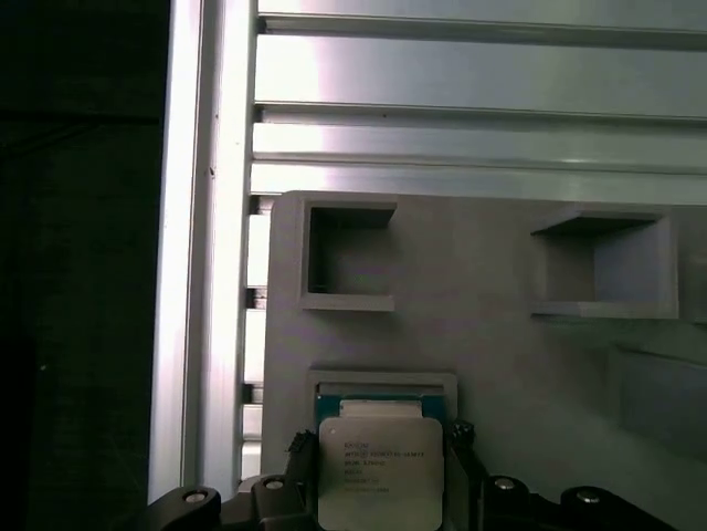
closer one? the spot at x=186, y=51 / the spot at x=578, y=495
The spot at x=578, y=495.

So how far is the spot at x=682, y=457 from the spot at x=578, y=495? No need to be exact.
4 inches.

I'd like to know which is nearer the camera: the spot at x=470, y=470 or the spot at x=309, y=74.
The spot at x=470, y=470.

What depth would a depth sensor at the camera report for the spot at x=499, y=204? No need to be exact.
7 inches.

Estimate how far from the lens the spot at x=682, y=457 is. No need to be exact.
7 inches.

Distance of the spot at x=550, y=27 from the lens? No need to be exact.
8 inches.

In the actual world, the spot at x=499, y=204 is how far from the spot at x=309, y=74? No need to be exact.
4 inches.

